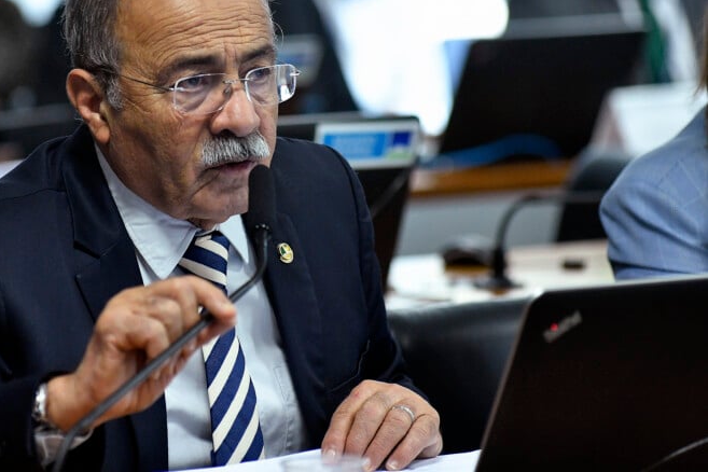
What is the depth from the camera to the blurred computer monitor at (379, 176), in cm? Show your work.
Edges: (279, 119), (387, 278)
Real size across the view ≈ 30.1 cm
Size in pixels = sqrt((387 - 279)^2 + (278 - 119)^2) = 192 px
Focal length ≈ 2820 px
Depth = focal length * real size / size in pixels = 2820 * 30.1 / 192 = 442.1 cm
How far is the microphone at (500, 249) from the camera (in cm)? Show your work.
Edges: (569, 189), (474, 284)
Real size across the view ≈ 25.6 cm
Size in pixels = sqrt((569 - 474)^2 + (284 - 189)^2) = 134 px
Depth = focal length * real size / size in pixels = 2820 * 25.6 / 134 = 538.7 cm
